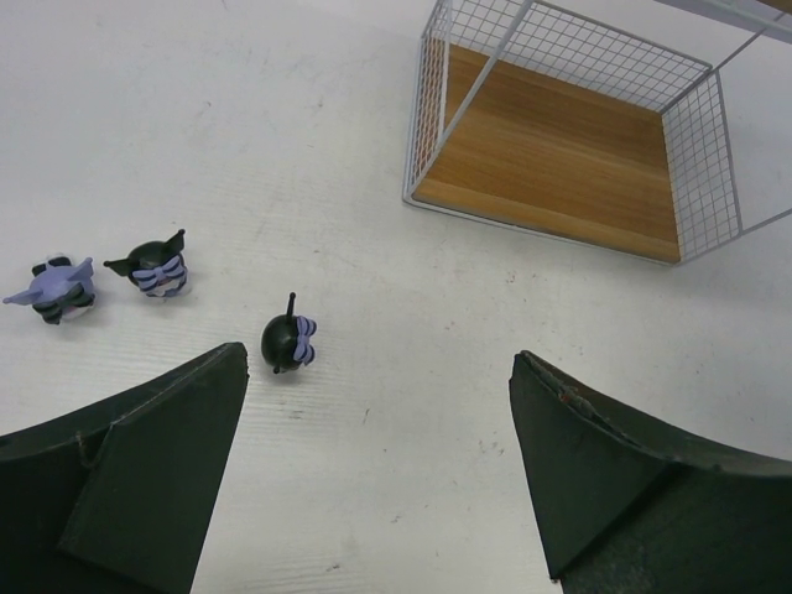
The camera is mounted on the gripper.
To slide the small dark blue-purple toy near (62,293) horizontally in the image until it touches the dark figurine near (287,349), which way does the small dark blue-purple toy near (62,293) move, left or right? right
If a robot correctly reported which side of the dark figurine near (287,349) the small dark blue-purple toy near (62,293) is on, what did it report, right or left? left
